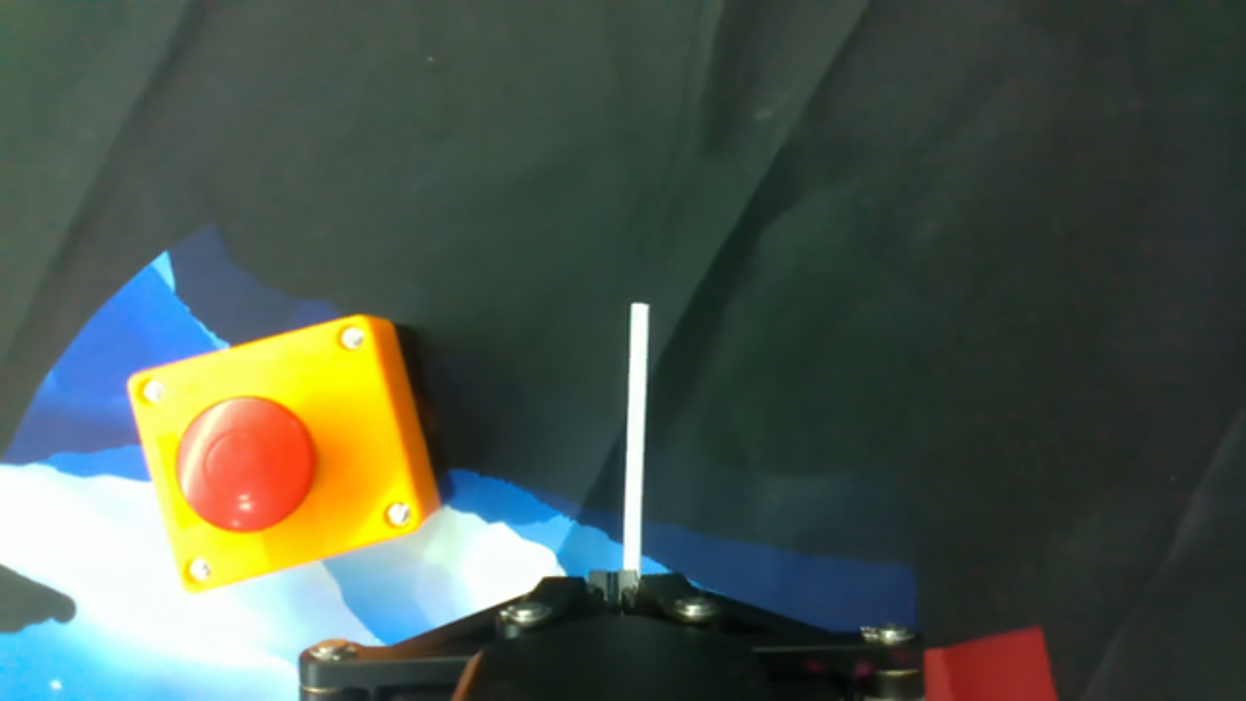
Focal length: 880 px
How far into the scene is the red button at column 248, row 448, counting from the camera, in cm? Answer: 25.5cm, roughly.
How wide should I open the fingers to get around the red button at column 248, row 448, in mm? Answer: It's about 38mm across.
